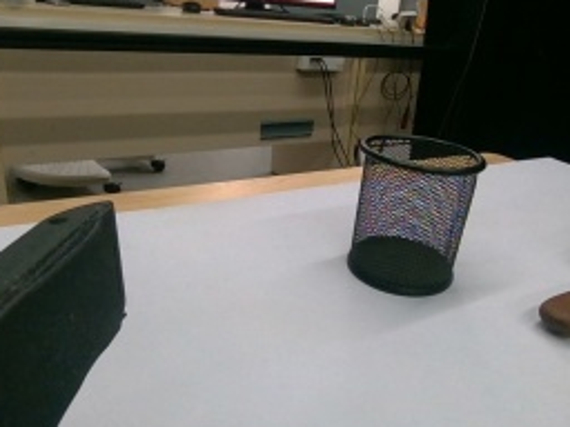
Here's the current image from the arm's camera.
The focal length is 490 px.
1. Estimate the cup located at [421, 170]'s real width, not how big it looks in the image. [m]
It measures about 0.077 m.
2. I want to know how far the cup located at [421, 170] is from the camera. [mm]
Estimated at 313 mm.
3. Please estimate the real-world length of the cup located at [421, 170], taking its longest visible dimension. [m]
close to 0.124 m
